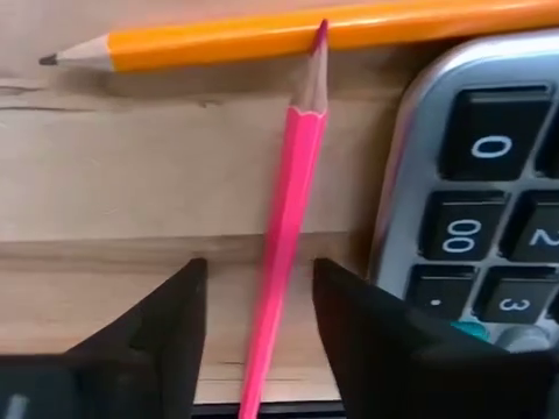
Give the end-effector-frame move to the orange pencil seen at (315, 33), all three parts. Measure in centimeters. right by 0.4 centimeters; up by 6.1 centimeters; back by 2.5 centimeters
gap between jaw tips and the pink pencil seen at (285, 233) (centimeters)? roughly 2.4 centimeters
hmm, the calculator... left of my hand or right? right
